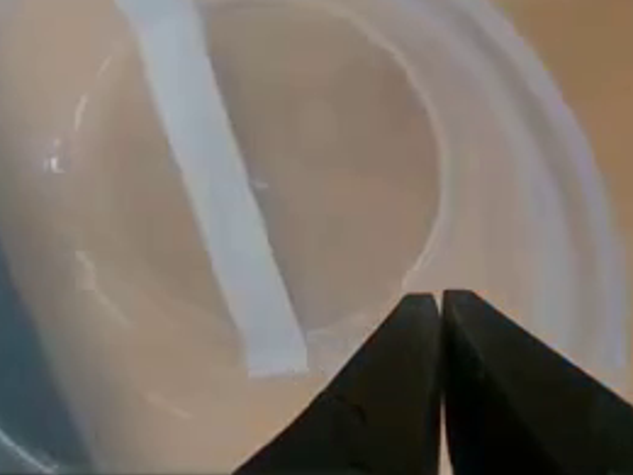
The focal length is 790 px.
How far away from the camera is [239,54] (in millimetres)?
146

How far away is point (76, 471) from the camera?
0.634ft

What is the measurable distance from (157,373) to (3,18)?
0.262 ft

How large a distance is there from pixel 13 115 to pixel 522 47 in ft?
0.336

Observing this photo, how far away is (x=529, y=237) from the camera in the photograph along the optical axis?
145 millimetres

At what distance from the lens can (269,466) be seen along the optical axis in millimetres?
63

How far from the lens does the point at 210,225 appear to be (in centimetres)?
16.1

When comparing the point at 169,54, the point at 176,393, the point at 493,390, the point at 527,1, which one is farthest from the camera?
the point at 176,393

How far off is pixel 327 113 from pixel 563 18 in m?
0.045

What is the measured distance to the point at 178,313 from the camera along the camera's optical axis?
6.71 inches

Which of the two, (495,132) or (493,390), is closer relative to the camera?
(493,390)

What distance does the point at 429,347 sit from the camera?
3.39 inches

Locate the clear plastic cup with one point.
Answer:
[174,183]

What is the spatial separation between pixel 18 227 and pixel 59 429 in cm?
5.0

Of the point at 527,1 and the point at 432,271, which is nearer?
the point at 527,1

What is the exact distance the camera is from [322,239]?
6.12 inches

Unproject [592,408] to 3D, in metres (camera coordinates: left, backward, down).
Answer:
(-0.025, -0.071, 0.015)

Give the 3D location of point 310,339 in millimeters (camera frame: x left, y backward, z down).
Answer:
(1, -164, 21)
